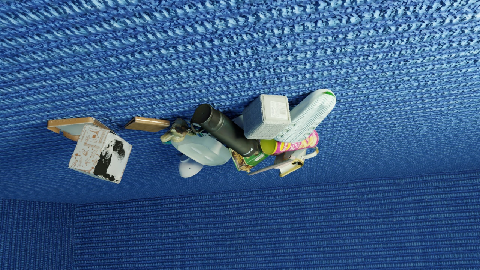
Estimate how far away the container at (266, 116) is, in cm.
89.5
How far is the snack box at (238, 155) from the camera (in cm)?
133.2
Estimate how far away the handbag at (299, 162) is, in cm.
134.5
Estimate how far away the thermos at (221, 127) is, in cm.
97.4
